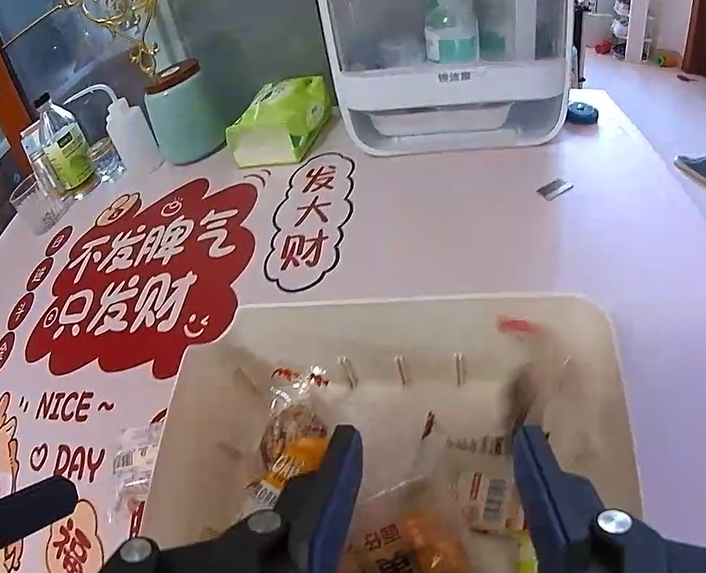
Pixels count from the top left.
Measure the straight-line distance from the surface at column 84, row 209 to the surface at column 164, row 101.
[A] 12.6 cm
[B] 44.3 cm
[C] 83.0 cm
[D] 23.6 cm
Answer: D
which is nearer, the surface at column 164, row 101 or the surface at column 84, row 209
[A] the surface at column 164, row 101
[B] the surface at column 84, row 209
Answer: A
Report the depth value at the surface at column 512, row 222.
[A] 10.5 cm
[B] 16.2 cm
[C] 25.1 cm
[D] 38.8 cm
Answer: D
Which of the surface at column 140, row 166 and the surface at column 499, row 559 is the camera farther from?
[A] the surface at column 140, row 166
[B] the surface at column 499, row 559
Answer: A
